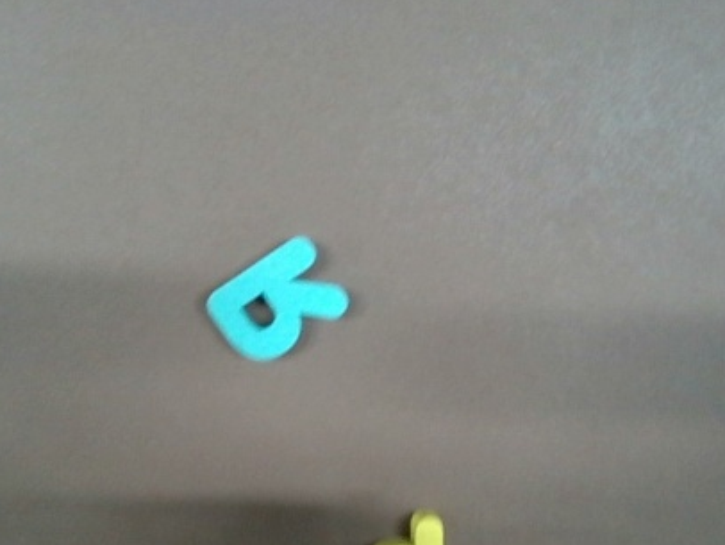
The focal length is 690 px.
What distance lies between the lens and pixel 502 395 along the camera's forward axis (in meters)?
0.211

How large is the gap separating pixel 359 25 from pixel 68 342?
122 mm

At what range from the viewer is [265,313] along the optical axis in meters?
0.202

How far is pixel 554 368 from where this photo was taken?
0.697 feet

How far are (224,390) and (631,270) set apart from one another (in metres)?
0.127

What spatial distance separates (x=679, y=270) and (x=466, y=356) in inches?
2.74

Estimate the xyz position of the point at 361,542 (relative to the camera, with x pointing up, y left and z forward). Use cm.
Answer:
(-8.5, 0.0, 21.0)

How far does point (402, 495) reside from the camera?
8.29 inches

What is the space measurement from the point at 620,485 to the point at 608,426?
0.067ft

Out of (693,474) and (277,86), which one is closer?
(277,86)

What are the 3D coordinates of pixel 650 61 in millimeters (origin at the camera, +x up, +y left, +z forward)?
(60, -83, 209)

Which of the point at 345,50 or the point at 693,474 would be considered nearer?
the point at 345,50

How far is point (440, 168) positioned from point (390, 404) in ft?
0.233

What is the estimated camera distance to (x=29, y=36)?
19.0cm

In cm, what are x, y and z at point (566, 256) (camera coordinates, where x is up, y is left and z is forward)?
(0.4, -6.1, 21.0)

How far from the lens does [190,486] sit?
20.3 cm

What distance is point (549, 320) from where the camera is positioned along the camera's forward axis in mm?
211

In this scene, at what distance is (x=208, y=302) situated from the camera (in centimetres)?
19.4

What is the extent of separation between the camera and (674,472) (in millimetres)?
219
